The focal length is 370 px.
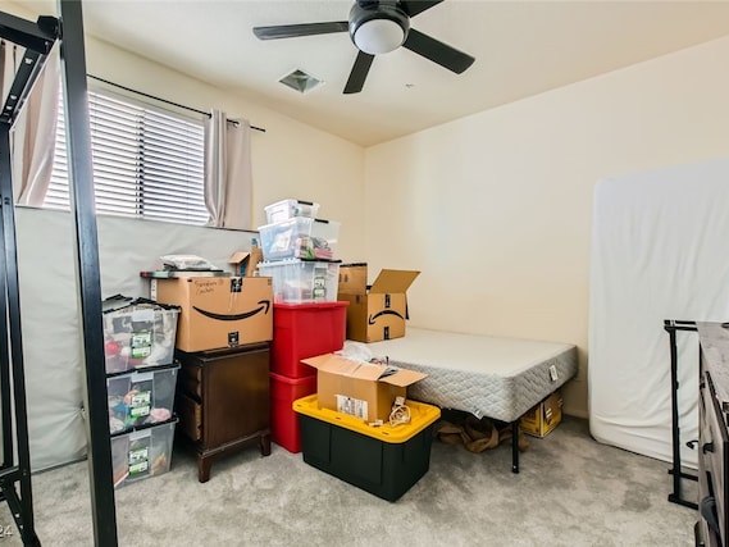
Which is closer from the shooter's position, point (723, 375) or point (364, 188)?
point (723, 375)

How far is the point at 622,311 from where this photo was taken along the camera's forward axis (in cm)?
240

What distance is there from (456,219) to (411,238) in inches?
20.5

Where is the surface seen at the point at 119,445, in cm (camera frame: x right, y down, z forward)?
(-125, 87, 183)

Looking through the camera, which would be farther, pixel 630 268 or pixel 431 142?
pixel 431 142

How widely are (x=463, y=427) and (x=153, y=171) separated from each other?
277 cm

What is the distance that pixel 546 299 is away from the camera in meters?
3.08

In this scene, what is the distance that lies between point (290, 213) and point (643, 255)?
2.24 meters

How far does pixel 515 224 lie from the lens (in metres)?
3.23

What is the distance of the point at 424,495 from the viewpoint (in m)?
1.84

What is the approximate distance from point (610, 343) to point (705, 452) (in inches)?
49.9

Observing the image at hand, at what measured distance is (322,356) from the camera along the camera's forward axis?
7.35 feet

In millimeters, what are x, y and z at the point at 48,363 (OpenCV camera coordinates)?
(-1770, 501, 1994)

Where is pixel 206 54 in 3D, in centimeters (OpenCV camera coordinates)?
(-106, -147, 244)

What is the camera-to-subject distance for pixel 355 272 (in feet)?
9.85

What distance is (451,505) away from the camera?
176 cm

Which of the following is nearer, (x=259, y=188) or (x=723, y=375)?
(x=723, y=375)

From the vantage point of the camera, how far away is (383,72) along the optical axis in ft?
8.88

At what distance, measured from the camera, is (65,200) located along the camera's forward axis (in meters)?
2.16

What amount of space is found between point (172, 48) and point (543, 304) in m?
3.30

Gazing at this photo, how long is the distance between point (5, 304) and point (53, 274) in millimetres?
660

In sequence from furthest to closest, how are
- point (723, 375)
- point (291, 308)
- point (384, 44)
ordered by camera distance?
1. point (291, 308)
2. point (384, 44)
3. point (723, 375)

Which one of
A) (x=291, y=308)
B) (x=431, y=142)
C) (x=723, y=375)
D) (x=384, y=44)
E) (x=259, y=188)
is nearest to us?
(x=723, y=375)
